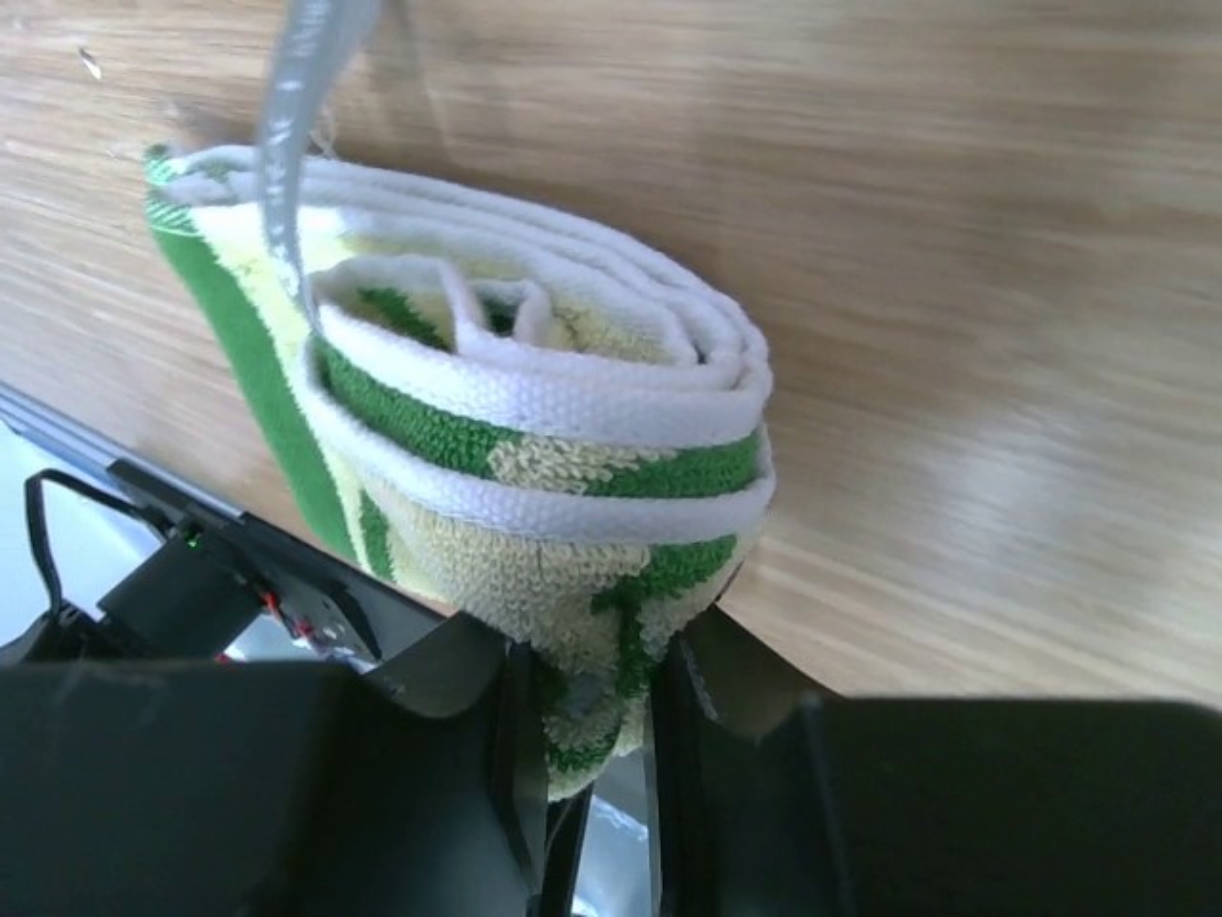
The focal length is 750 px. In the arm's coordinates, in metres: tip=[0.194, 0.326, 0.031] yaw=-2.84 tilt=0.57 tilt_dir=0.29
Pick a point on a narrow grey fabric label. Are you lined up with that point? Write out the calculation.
Narrow grey fabric label: pixel (325, 52)
Where the gripper would land: (649, 484)
Gap right in the image ≈ -0.060 m
Gap up in the image ≈ 0.076 m
Image right, in the arm's axes = (cos(yaw), sin(yaw)) = (cos(-2.84), sin(-2.84)) = (-0.955, -0.297)
Image up, in the arm's axes = (-sin(yaw), cos(yaw)) = (0.297, -0.955)
Move = gap right · image right + gap up · image up = -0.060 · (-0.955, -0.297) + 0.076 · (0.297, -0.955) = (0.080, -0.055) m
New position = tip + move = (0.194, 0.326) + (0.080, -0.055) = (0.274, 0.271) m
Distance to move = √(0.080² + (-0.055)²) = 0.097 m
Lined up (within 0.02 m)? 0.097 ≥ 0.02, so no
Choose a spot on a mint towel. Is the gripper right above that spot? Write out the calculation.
Mint towel: pixel (516, 425)
Where the gripper would land: (649, 484)
Gap right in the image ≈ 0.005 m (measured in the arm's xy plane; from this camera angle, the point appears left of the landing spot)
Gap up in the image ≈ 0.060 m
Image right, in the arm's axes = (cos(yaw), sin(yaw)) = (cos(-2.84), sin(-2.84)) = (-0.955, -0.297)
Image up, in the arm's axes = (-sin(yaw), cos(yaw)) = (0.297, -0.955)
Move = gap right · image right + gap up · image up = 0.005 · (-0.955, -0.297) + 0.060 · (0.297, -0.955) = (0.013, -0.059) m
New position = tip + move = (0.194, 0.326) + (0.013, -0.059) = (0.207, 0.267) m
Distance to move = √(0.013² + (-0.059)²) = 0.060 m
Lined up (within 0.02 m)? 0.060 ≥ 0.02, so no
